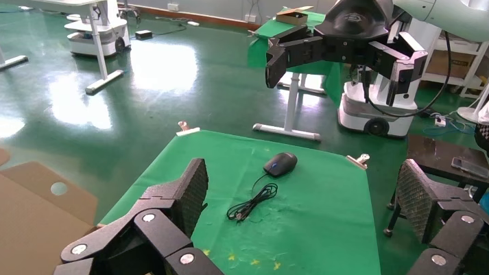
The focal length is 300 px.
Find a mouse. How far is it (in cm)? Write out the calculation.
Location: (280, 164)
Edge pixels: (269, 174), (294, 154)
Size in the image = √((294 − 269)² + (174 − 154)²) = 32 px
Physical size ≈ 9.4 cm
Depth = focal length × physical size ÷ size in the image = 300 × 9.4 ÷ 32 = 88.1 cm
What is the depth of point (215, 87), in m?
2.825
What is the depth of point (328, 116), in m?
2.680
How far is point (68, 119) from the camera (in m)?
2.156
